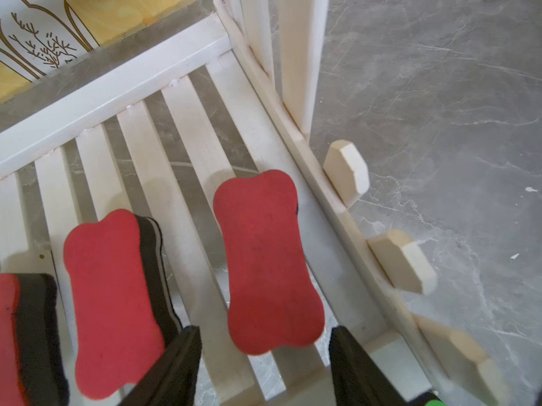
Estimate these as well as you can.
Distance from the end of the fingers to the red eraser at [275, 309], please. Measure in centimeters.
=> About 1.4 cm
